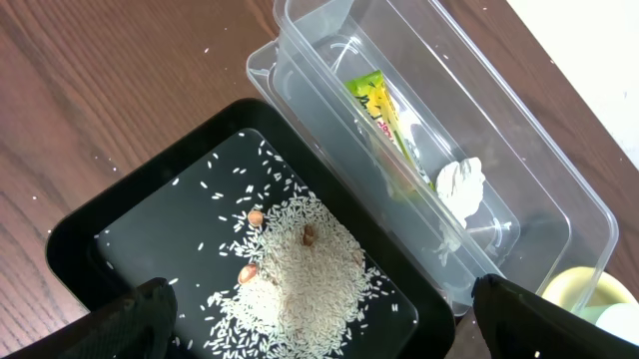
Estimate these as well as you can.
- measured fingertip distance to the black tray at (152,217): 8.6 in
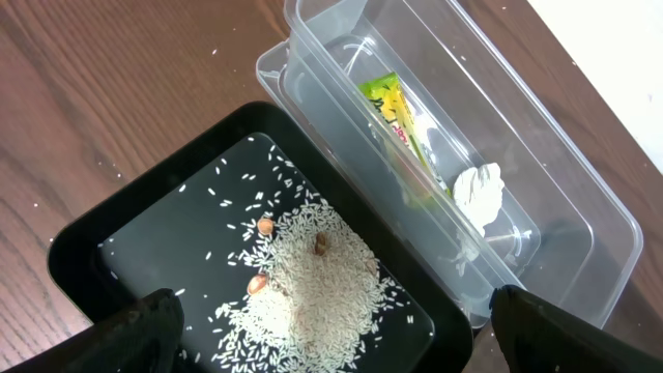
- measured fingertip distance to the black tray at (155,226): 8.6 in
